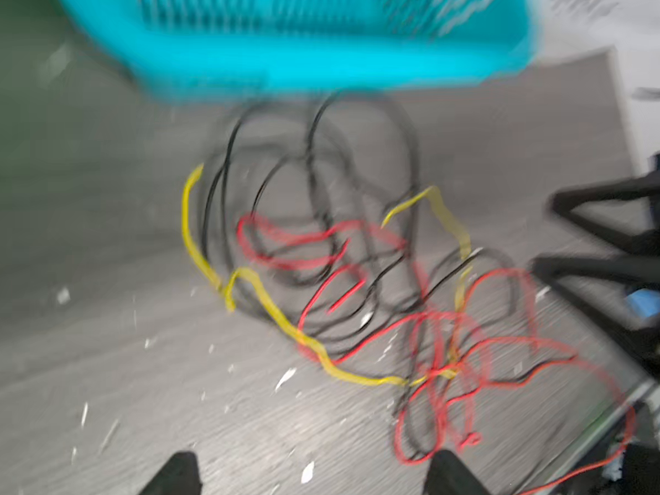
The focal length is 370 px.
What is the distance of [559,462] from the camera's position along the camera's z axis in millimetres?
384

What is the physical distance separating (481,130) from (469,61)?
19.2cm

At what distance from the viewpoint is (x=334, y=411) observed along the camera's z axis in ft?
0.83

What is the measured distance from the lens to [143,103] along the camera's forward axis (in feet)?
0.69

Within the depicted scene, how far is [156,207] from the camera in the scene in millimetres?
207

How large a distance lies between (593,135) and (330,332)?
45.5 cm

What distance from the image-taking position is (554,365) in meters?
0.40

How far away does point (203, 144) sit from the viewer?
0.23 meters

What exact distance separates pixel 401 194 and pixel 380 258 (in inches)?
2.20

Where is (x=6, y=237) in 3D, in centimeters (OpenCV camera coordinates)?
(-15.6, -0.4, 16.8)

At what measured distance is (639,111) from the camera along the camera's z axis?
2.000 feet

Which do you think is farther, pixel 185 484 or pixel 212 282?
pixel 212 282

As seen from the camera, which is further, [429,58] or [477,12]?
[477,12]

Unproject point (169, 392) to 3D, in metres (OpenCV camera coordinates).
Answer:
(-0.090, 0.076, 0.198)

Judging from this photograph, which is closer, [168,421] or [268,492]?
[168,421]

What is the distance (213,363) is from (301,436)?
0.08 meters

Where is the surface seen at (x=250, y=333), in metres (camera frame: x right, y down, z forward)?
(-0.050, 0.051, 0.228)

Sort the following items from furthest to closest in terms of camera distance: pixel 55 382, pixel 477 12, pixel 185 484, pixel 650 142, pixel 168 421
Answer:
pixel 650 142 > pixel 477 12 > pixel 168 421 > pixel 55 382 > pixel 185 484

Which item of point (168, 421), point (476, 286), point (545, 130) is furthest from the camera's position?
point (545, 130)

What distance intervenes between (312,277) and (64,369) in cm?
15.0

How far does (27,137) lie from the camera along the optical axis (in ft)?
0.58

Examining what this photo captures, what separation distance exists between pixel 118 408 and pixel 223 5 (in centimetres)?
23.5

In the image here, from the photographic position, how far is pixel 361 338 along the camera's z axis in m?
0.27
